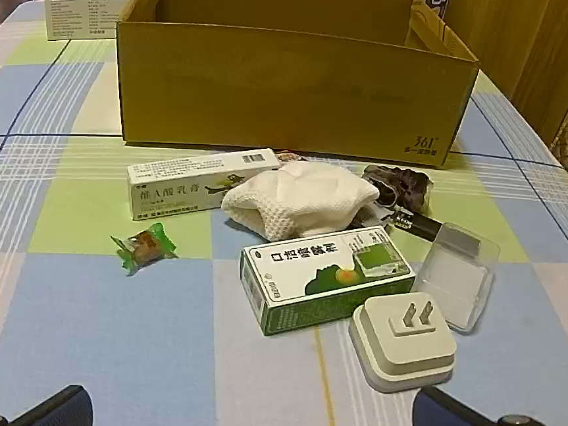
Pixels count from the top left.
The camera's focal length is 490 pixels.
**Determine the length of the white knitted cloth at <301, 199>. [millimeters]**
My estimate is 121 millimeters.

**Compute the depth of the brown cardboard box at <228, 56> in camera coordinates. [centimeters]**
Estimated at 40.4 centimeters.

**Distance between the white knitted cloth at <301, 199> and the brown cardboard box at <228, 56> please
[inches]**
Just about 6.0 inches.

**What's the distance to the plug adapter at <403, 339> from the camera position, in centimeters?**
Roughly 30.8 centimeters from the viewpoint.

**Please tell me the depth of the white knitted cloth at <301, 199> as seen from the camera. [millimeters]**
That's 360 millimeters.

